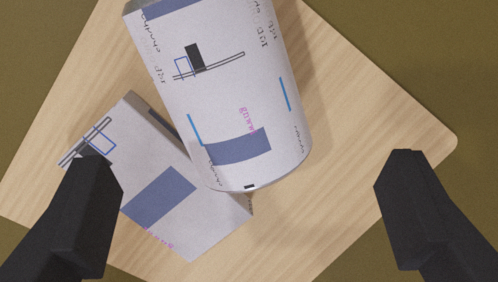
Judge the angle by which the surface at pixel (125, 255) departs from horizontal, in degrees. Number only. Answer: 0
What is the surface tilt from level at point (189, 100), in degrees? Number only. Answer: 28
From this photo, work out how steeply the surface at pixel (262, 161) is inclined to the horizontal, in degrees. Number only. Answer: 11
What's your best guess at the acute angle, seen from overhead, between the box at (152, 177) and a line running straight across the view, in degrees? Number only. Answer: 49
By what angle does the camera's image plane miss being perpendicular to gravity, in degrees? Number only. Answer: 25
